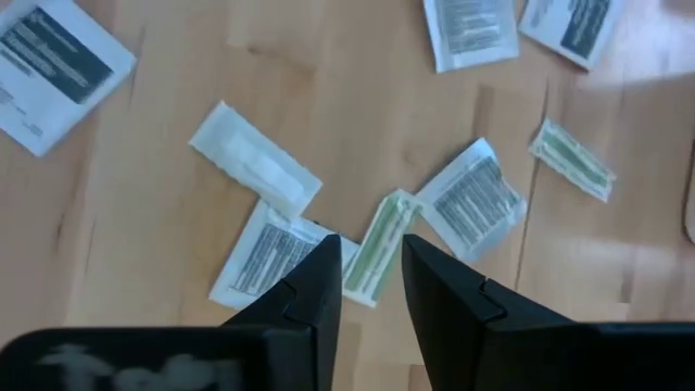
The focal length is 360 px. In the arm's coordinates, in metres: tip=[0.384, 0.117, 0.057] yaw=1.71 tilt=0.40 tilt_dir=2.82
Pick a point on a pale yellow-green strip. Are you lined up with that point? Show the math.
Pale yellow-green strip: pixel (379, 247)
Where the gripper would land: (341, 229)
Offset right in the image ≈ 0.020 m
Offset up in the image ≈ -0.010 m
Image right, in the arm's axes = (cos(yaw), sin(yaw)) = (cos(1.71), sin(1.71)) = (-0.139, 0.990)
Image up, in the arm's axes = (-sin(yaw), cos(yaw)) = (-0.990, -0.139)
Move = offset right · image right + offset up · image up = 0.020 · (-0.139, 0.990) + (-0.010) · (-0.990, -0.139) = (0.007, 0.021) m
Goal = tip + move = (0.384, 0.117) + (0.007, 0.021) = (0.391, 0.138) m
Distance to move = √(0.007² + 0.021²) = 0.022 m
Lined up (within 0.02 m)? 0.022 ≥ 0.02, so no
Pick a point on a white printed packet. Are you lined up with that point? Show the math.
White printed packet: pixel (269, 259)
Where the gripper would land: (341, 229)
Offset right in the image ≈ -0.035 m
Offset up in the image ≈ -0.014 m
Image right, in the arm's axes = (cos(yaw), sin(yaw)) = (cos(1.71), sin(1.71)) = (-0.139, 0.990)
Image up, in the arm's axes = (-sin(yaw), cos(yaw)) = (-0.990, -0.139)
Move = offset right · image right + offset up · image up = -0.035 · (-0.139, 0.990) + (-0.014) · (-0.990, -0.139) = (0.019, -0.033) m
Goal = tip + move = (0.384, 0.117) + (0.019, -0.033) = (0.403, 0.084) m
Distance to move = √(0.019² + (-0.033)²) = 0.038 m
Lined up (within 0.02 m)? 0.038 ≥ 0.02, so no
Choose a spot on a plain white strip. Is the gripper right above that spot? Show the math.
Plain white strip: pixel (257, 166)
Where the gripper would land: (341, 229)
Offset right in the image ≈ -0.040 m
Offset up in the image ≈ 0.030 m
Image right, in the arm's axes = (cos(yaw), sin(yaw)) = (cos(1.71), sin(1.71)) = (-0.139, 0.990)
Image up, in the arm's axes = (-sin(yaw), cos(yaw)) = (-0.990, -0.139)
Move = offset right · image right + offset up · image up = -0.040 · (-0.139, 0.990) + 0.030 · (-0.990, -0.139) = (-0.024, -0.044) m
Goal = tip + move = (0.384, 0.117) + (-0.024, -0.044) = (0.360, 0.073) m
Distance to move = √((-0.024)² + (-0.044)²) = 0.050 m
Lined up (within 0.02 m)? 0.050 ≥ 0.02, so no
